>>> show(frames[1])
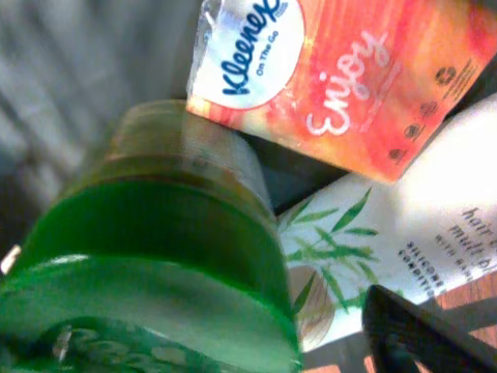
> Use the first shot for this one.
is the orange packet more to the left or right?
Right
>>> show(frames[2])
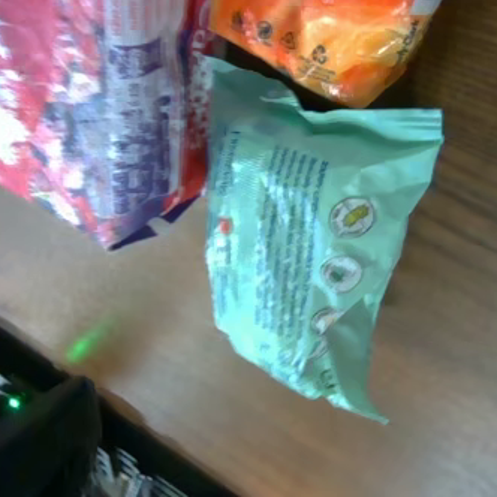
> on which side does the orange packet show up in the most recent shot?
Right
